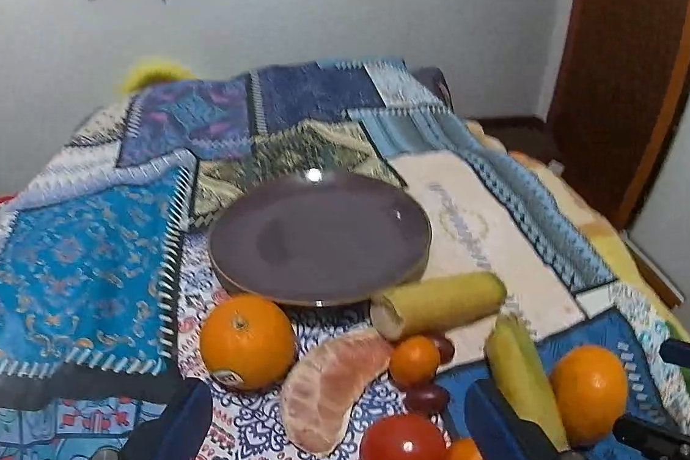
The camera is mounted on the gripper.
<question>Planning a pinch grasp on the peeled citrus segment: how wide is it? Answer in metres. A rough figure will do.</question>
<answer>0.04m</answer>
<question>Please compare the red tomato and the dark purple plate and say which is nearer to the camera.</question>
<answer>The red tomato</answer>
